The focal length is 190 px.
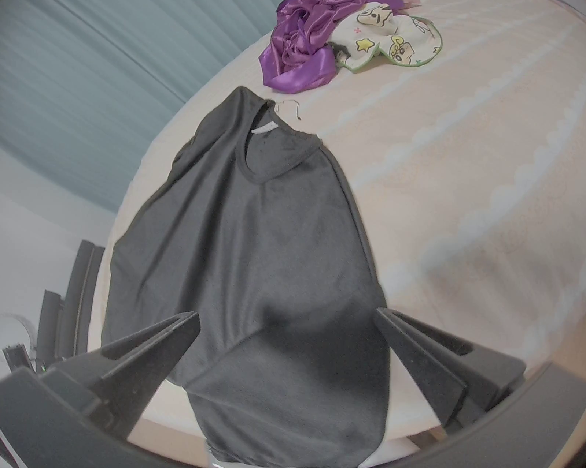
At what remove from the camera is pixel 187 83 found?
3.367 ft

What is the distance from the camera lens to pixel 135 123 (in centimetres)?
111.8

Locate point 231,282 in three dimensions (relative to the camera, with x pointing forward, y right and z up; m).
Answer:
(0.150, -0.051, -0.041)

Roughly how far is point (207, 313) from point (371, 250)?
141 mm

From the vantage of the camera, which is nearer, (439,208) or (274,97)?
(439,208)

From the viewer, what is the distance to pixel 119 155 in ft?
4.171

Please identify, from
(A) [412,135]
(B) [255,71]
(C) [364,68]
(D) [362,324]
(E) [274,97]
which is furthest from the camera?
(B) [255,71]

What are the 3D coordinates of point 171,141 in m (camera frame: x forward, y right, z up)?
(0.576, -0.451, 0.343)

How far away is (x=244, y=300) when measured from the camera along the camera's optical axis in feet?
0.448

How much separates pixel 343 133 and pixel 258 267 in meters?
0.145

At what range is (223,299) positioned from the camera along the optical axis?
5.82 inches

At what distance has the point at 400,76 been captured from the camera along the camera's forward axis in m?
0.152

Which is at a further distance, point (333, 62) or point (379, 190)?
point (333, 62)

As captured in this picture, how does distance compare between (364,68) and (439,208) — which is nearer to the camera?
(439,208)

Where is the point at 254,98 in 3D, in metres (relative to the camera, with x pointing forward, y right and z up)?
(0.252, -0.058, 0.214)

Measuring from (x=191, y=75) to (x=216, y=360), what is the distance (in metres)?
1.662

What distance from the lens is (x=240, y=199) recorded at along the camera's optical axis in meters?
0.186

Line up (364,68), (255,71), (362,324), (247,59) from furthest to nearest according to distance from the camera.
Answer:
(247,59), (255,71), (364,68), (362,324)

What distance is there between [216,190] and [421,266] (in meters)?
0.212

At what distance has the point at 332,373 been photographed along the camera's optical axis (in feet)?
0.306

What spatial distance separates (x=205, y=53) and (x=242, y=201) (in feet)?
5.021

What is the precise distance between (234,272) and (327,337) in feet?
0.292

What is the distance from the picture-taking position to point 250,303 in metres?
0.133
